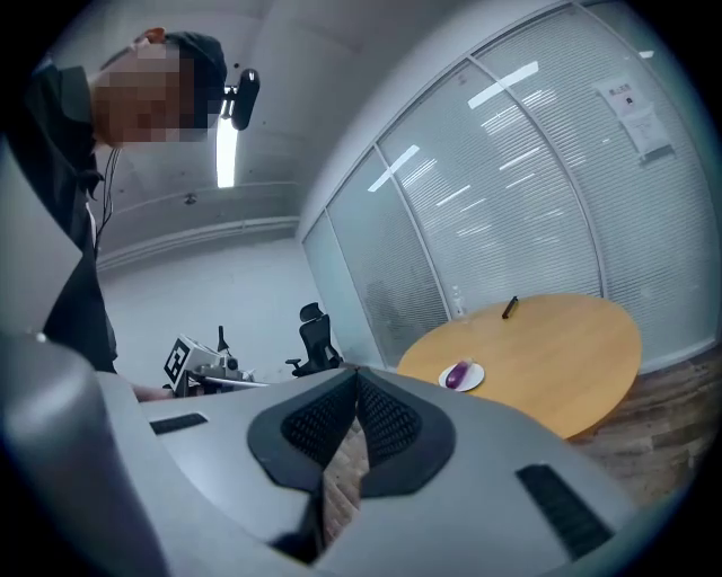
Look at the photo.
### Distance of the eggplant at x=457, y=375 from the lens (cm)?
Depth: 46.4 cm.

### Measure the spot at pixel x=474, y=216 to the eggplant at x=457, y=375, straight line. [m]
It comes to 1.015 m.

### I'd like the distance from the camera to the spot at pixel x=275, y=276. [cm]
The camera is 294.6 cm from the spot at pixel x=275, y=276.

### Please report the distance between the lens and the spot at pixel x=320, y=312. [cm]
It's about 214.0 cm away.

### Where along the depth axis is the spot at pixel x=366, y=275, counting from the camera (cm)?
200.3 cm from the camera.

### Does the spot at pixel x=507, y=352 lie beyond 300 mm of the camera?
Yep

